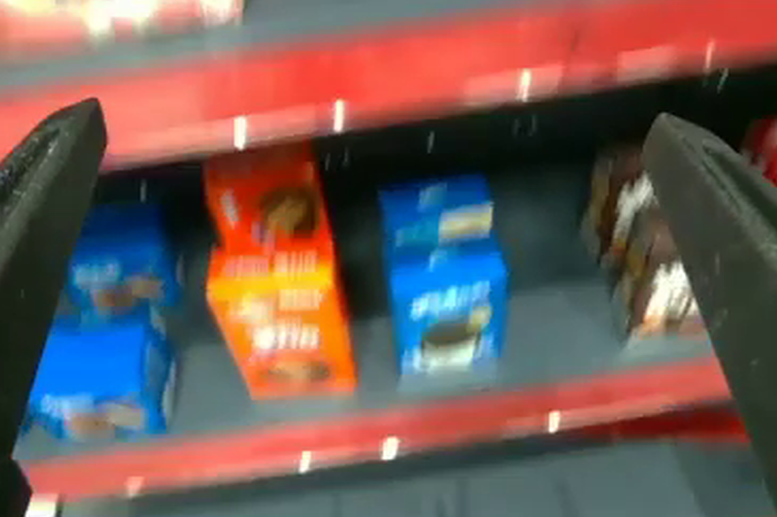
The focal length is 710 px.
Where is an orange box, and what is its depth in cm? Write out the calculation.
Location: (273, 296)
Opposite edges: (220, 327), (345, 317)
Size in pixels = √((345 - 220)² + (327 - 317)²) = 125 px
True size ≈ 10.3 cm
Depth = focal length · true size / size in pixels = 710 · 10.3 / 125 = 58.5 cm
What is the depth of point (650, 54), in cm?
35.2
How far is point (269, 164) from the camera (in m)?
0.643
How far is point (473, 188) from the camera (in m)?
0.627
